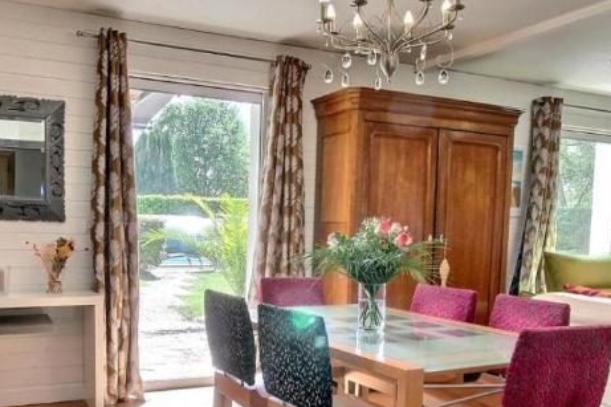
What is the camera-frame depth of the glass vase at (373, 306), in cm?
287.9
